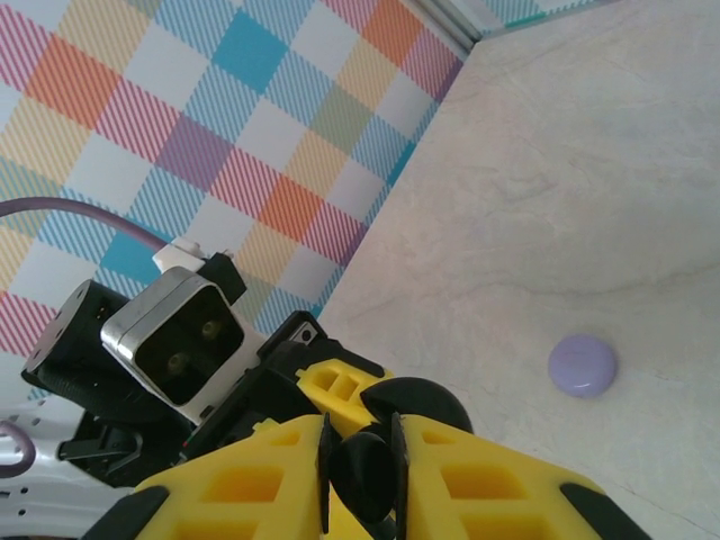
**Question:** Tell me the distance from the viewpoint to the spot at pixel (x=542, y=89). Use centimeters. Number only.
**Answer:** 54.9

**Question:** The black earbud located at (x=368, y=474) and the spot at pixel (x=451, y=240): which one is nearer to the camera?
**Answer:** black earbud located at (x=368, y=474)

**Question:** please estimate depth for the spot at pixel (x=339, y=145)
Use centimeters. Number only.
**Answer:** 76.4

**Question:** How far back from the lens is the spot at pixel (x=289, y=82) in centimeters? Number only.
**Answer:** 70.3

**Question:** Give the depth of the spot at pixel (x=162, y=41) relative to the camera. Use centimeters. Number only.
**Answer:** 62.0

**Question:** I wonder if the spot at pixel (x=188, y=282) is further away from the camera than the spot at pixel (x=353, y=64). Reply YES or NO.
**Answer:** NO.

